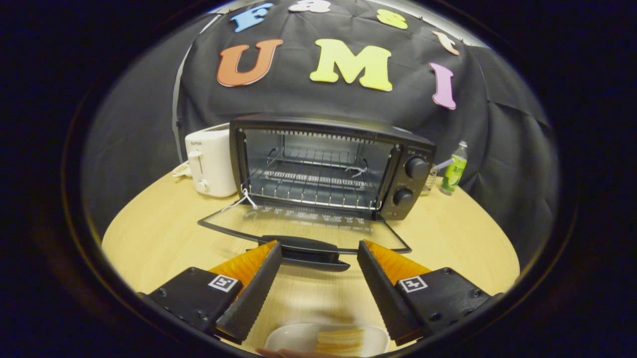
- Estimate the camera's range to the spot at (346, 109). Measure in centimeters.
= 55.0
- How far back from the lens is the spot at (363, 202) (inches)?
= 11.7
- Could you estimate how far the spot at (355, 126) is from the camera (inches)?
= 7.7
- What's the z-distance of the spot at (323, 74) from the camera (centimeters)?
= 48.9
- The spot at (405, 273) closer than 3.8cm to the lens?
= nope
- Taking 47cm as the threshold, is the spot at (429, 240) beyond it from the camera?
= nope
